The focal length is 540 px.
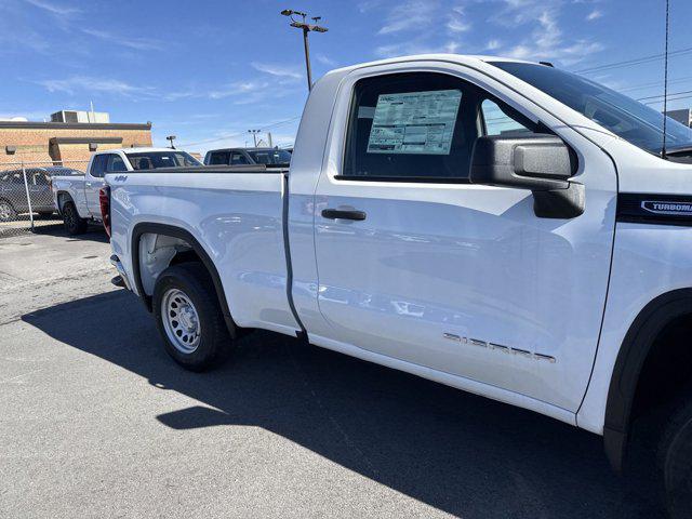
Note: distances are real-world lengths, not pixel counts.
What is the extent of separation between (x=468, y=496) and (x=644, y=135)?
1843 mm

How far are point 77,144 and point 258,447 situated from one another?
1545 inches

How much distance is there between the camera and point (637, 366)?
1.98 m

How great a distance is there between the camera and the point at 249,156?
1376cm

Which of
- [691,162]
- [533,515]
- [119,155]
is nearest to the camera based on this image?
[691,162]

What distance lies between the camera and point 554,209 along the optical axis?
2.08m

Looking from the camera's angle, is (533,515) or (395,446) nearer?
(533,515)

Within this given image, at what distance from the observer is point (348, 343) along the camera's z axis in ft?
10.2

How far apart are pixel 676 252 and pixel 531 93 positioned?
0.92 metres

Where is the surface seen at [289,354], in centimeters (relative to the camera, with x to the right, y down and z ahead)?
(-48, 80, 457)

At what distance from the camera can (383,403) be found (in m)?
3.58

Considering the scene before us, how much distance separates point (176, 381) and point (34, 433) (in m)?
0.99

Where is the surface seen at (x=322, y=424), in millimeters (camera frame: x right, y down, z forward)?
(-145, 1031, 3363)

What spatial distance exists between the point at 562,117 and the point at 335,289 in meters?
1.44

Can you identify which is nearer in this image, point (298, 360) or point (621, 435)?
point (621, 435)

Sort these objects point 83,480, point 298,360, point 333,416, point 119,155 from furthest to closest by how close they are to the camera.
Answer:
point 119,155 > point 298,360 > point 333,416 > point 83,480

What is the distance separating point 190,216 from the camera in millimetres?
3766

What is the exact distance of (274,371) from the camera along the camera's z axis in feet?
13.8

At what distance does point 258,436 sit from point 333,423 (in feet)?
1.53

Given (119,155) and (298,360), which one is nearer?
(298,360)

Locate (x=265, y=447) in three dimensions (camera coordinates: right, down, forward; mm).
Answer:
(-470, 1094, 3137)

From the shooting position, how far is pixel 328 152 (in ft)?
9.98

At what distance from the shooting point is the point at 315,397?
3.74 m
